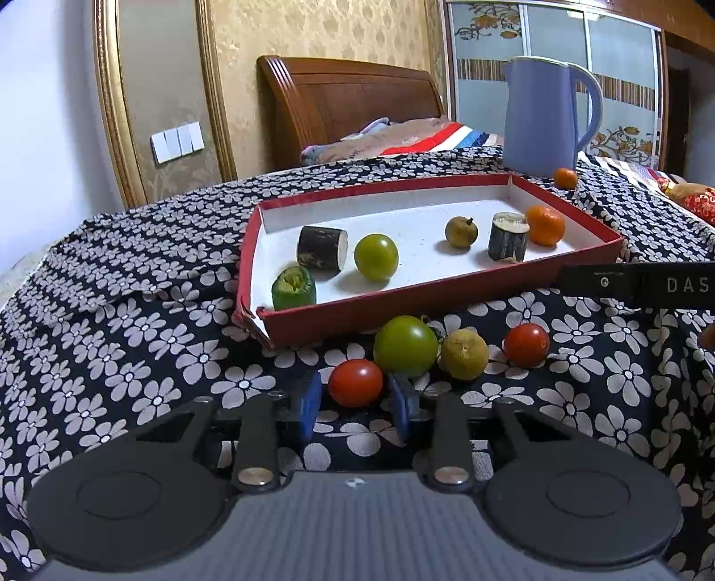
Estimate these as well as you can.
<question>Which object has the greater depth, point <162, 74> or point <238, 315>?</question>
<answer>point <162, 74></answer>
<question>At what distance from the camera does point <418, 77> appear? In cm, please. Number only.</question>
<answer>203.5</answer>
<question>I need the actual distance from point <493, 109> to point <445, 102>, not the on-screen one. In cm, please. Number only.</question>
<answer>70.6</answer>
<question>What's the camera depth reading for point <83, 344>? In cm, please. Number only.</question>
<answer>21.9</answer>
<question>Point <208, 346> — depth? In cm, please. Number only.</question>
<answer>20.8</answer>
